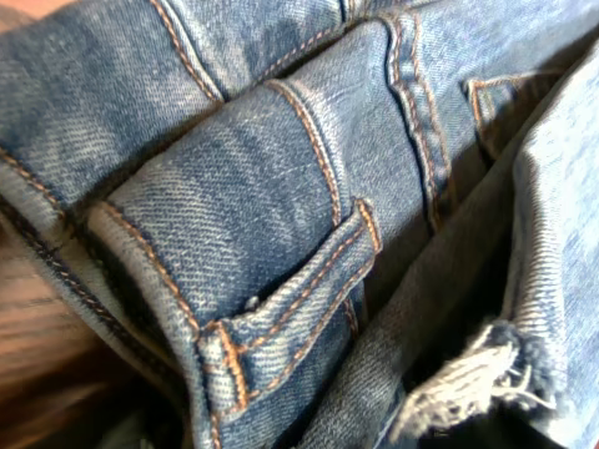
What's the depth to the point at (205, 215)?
78 millimetres

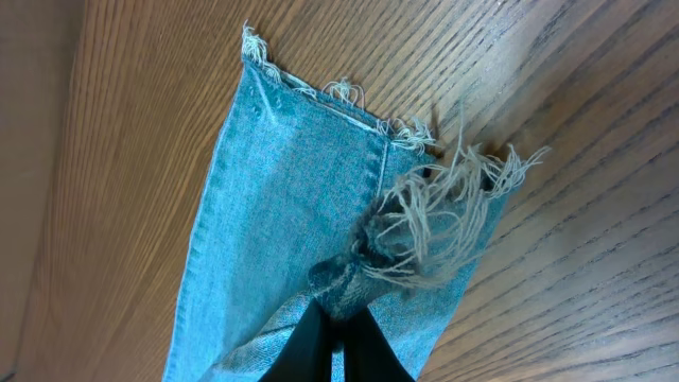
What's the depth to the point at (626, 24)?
119 millimetres

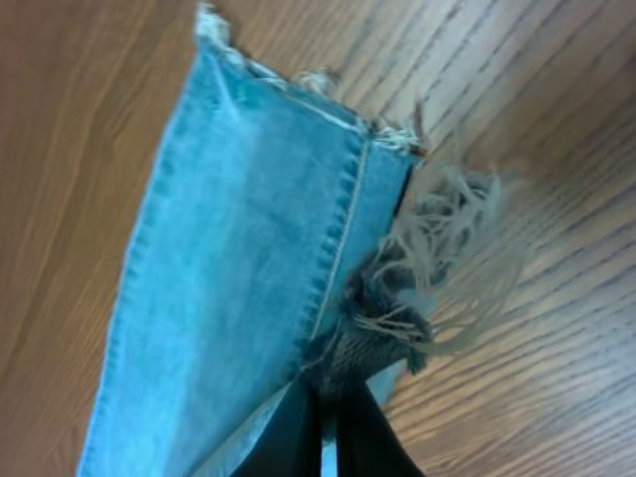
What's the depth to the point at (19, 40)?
264 millimetres

